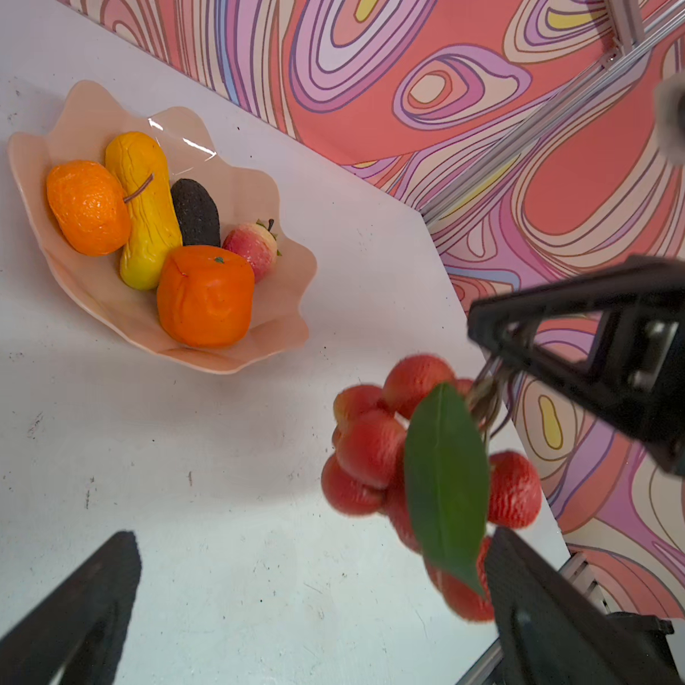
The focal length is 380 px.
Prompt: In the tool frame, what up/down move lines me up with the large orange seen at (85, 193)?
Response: Up: 5.3 centimetres.

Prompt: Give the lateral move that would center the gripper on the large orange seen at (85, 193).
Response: Left: 14.3 centimetres.

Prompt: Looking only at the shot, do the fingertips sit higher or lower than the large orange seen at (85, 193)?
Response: Lower.

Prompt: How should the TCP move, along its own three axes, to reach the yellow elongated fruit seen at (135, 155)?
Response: Left: 13.2 centimetres / up: 7.2 centimetres / forward: 27.1 centimetres.

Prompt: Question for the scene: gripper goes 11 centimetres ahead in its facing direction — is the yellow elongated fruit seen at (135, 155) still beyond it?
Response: Yes.

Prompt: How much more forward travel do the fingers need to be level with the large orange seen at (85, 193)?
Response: 20.7 centimetres.

